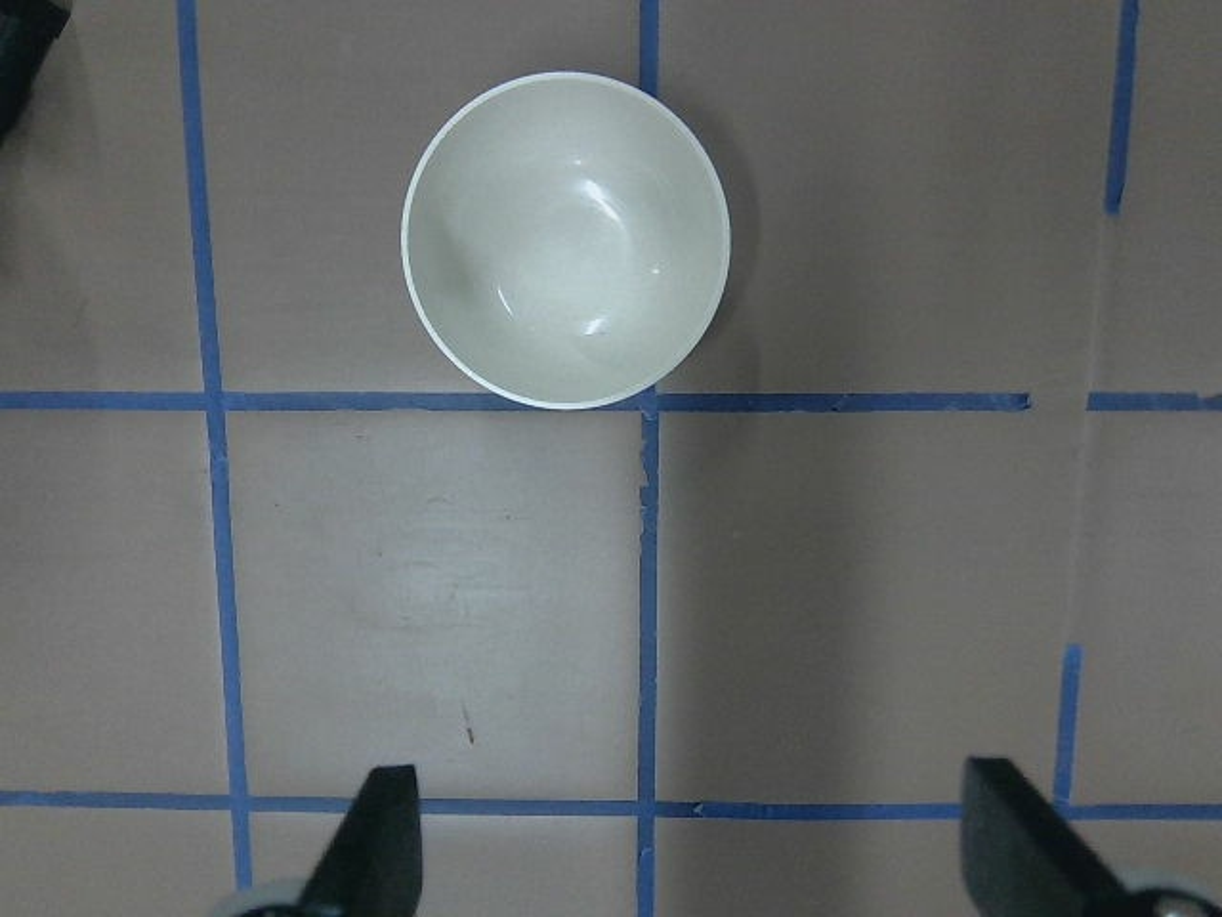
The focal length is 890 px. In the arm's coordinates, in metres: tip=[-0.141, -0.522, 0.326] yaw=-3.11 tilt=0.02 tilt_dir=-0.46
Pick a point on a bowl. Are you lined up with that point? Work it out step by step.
Bowl: at (566, 237)
Where the gripper would land: (651, 501)
Gap right in the image ≈ -0.043 m
Gap up in the image ≈ 0.143 m
Image right, in the arm's axes = (cos(yaw), sin(yaw)) = (cos(-3.11), sin(-3.11)) = (-1.000, -0.032)
Image up, in the arm's axes = (-sin(yaw), cos(yaw)) = (0.032, -1.000)
Move = gap right * image right + gap up * image up = -0.043 * (-1.000, -0.032) + 0.143 * (0.032, -1.000) = (0.048, -0.142) m
Target = tip + move = (-0.141, -0.522) + (0.048, -0.142) = (-0.093, -0.664) m
Length of the move = sqrt(0.048^2 + (-0.142)^2) = 0.150 m
Lined up (within 0.02 m)? 0.150 >= 0.02, so no
